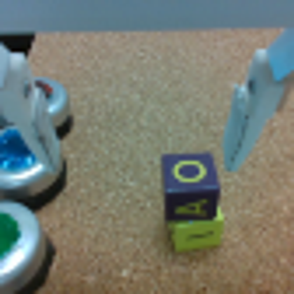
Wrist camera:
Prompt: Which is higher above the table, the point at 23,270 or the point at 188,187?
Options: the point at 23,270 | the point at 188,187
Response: the point at 188,187

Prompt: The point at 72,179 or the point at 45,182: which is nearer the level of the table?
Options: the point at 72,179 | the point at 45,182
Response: the point at 72,179

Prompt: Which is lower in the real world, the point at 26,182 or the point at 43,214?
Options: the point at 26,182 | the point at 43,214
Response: the point at 43,214

